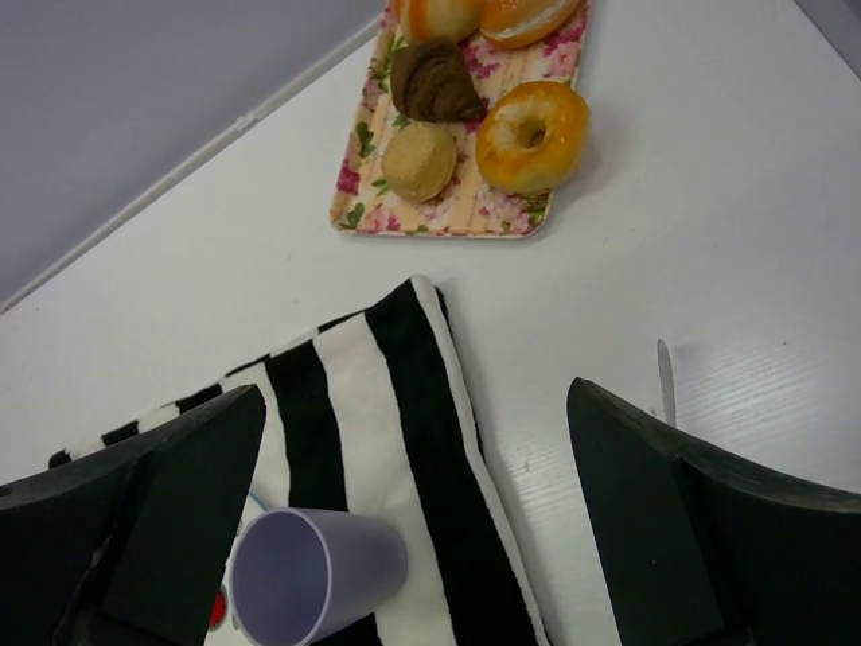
How far does the round tan bun lie from the point of view of this shot? Give it in inches. Roughly is fine.
Roughly 17 inches
Relative to the gripper, how far over to the left or right is the bread? Give it in inches. Roughly is fine.
Right by 3 inches
Tell me the gap between the fingertips and the purple cup. Give it in inches. Roughly is fine.
Roughly 11 inches
The striped cloth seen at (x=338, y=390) sideways from the fingers: how far? Give it in inches. Roughly is fine.
Left by 3 inches
find the forward offset of the bread from the fingertips along the gripper's pointing direction
Give it in inches. Roughly is fine.
Roughly 11 inches
Approach-axis distance from fingertips to the dark brown pastry, please. Give it in inches. Roughly is fine.
Roughly 14 inches
How far must the end effector move forward until its tips are level with the striped cloth? Give it in inches. Roughly is fine.
Roughly 6 inches
